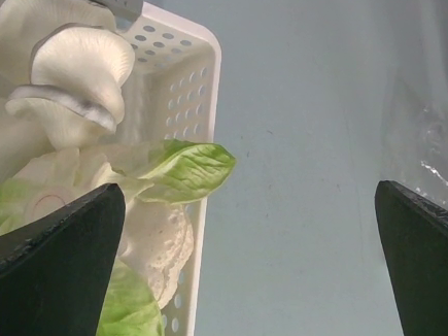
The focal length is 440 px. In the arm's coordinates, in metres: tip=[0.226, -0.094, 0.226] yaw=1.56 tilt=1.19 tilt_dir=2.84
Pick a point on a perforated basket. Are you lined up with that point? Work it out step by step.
Perforated basket: pixel (204, 73)
Where the gripper would land if lowered straight down: (76, 218)
Offset right in the picture ≈ 0.068 m
Offset up in the picture ≈ 0.106 m
Picture right, in the arm's axes = (cos(yaw), sin(yaw)) = (cos(1.56), sin(1.56)) = (0.011, 1.000)
Picture up, in the arm's axes = (-sin(yaw), cos(yaw)) = (-1.000, 0.011)
Move = offset right × picture right + offset up × picture up = 0.068 × (0.011, 1.000) + 0.106 × (-1.000, 0.011) = (-0.105, 0.069) m
New position = tip + move = (0.226, -0.094) + (-0.105, 0.069) = (0.121, -0.025) m
Distance to move = √((-0.105)² + 0.069²) = 0.126 m
Lined up (within 0.02 m)? 0.126 ≥ 0.02, so no
